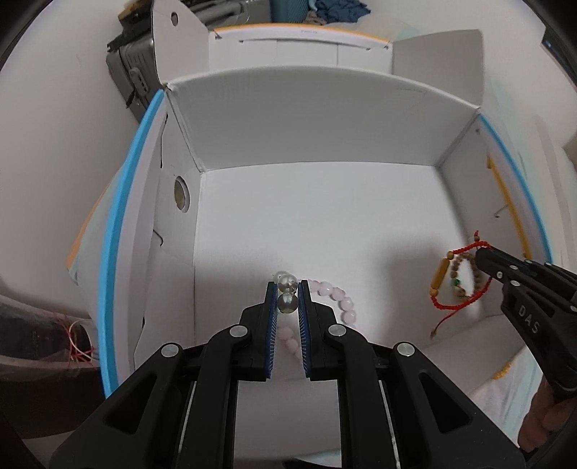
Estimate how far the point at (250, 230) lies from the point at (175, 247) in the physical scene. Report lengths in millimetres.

76 millimetres or so.

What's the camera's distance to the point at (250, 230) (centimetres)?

Around 21.4 centimetres.

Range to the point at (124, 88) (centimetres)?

It's 36.7 centimetres away.

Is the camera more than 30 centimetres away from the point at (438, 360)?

No.

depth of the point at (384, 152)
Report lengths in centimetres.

Roughly 23.6 centimetres from the viewpoint.

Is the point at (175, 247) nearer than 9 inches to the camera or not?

Yes.

